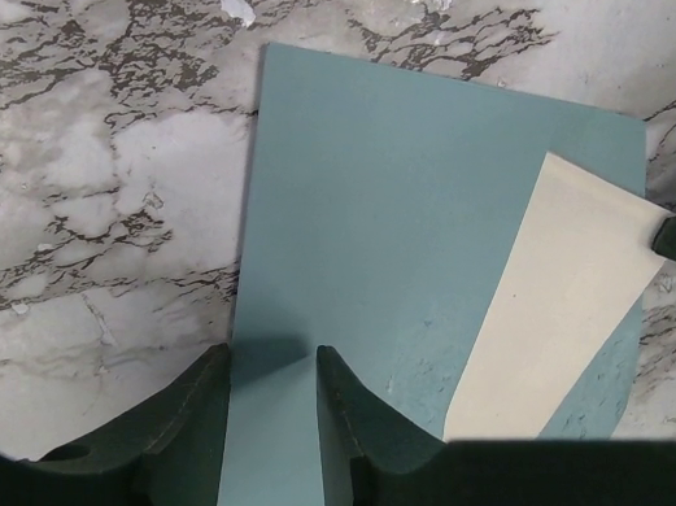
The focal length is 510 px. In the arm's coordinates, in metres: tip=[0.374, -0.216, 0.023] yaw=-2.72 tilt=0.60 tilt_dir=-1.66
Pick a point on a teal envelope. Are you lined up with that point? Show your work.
Teal envelope: at (395, 209)
Where the gripper would land if lowered straight down: (265, 347)
Gap right in the picture: about 0.041 m
Gap up in the picture: about 0.040 m
Picture right, in the arm's axes = (cos(yaw), sin(yaw)) = (cos(-2.72), sin(-2.72)) = (-0.912, -0.409)
Picture up, in the arm's axes = (-sin(yaw), cos(yaw)) = (0.409, -0.912)
Move = gap right * picture right + gap up * picture up = 0.041 * (-0.912, -0.409) + 0.040 * (0.409, -0.912) = (-0.021, -0.053) m
Target = tip + move = (0.374, -0.216) + (-0.021, -0.053) = (0.353, -0.269) m
Distance to move = sqrt((-0.021)^2 + (-0.053)^2) = 0.057 m
Lined up (within 0.02 m)? 0.057 >= 0.02, so no
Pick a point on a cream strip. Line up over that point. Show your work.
Cream strip: at (563, 300)
Where the gripper would land if lowered straight down: (265, 347)
Gap right in the picture: about 0.113 m
Gap up in the picture: about 0.002 m
Picture right, in the arm's axes = (cos(yaw), sin(yaw)) = (cos(-2.72), sin(-2.72)) = (-0.912, -0.409)
Picture up, in the arm's axes = (-sin(yaw), cos(yaw)) = (0.409, -0.912)
Move = gap right * picture right + gap up * picture up = 0.113 * (-0.912, -0.409) + 0.002 * (0.409, -0.912) = (-0.102, -0.048) m
Target = tip + move = (0.374, -0.216) + (-0.102, -0.048) = (0.272, -0.264) m
Distance to move = sqrt((-0.102)^2 + (-0.048)^2) = 0.113 m
Lined up before the move (within 0.02 m)? 0.113 >= 0.02, so no
